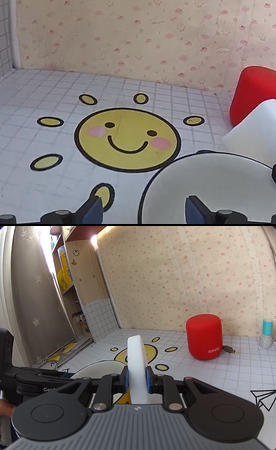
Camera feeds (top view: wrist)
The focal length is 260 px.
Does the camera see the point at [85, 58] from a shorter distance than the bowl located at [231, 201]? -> no
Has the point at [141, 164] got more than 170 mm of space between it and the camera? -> yes
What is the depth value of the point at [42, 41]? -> 403 mm
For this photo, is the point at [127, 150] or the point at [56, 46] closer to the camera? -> the point at [127, 150]
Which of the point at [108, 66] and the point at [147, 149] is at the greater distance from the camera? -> the point at [108, 66]
